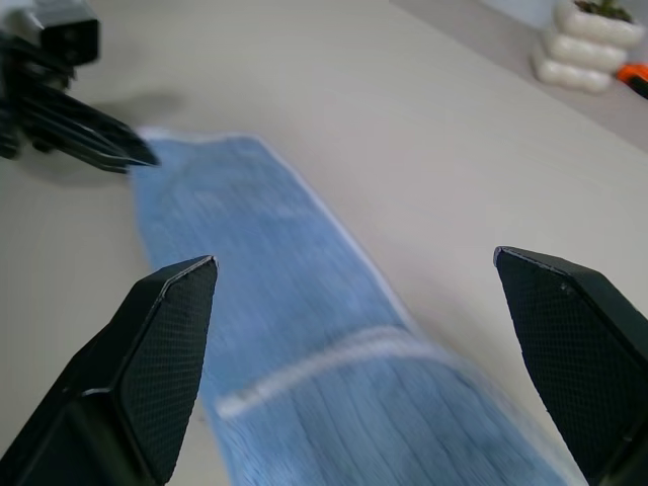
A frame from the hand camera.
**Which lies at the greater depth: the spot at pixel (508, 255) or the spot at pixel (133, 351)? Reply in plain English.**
Comparing how far the spot at pixel (508, 255) and the spot at pixel (133, 351) are from the camera, the farther is the spot at pixel (508, 255).

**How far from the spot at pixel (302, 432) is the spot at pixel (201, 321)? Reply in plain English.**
The direct distance between the spot at pixel (201, 321) and the spot at pixel (302, 432) works out to 9.9 cm.

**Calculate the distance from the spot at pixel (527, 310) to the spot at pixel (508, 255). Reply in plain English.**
The spot at pixel (527, 310) and the spot at pixel (508, 255) are 1.5 cm apart.

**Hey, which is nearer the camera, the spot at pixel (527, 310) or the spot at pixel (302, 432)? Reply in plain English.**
Between the spot at pixel (527, 310) and the spot at pixel (302, 432), the one that comes first in depth is the spot at pixel (527, 310).

